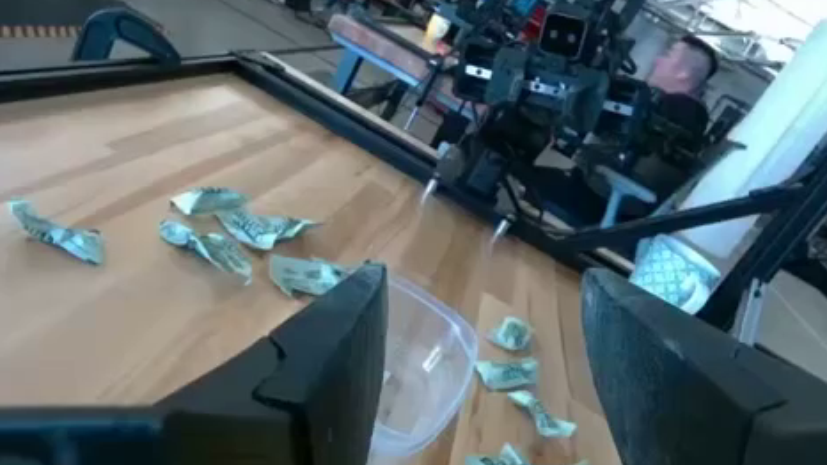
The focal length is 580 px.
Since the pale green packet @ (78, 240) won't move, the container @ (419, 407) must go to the left in the image to meet it.
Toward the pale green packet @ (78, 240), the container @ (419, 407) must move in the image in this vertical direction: up.
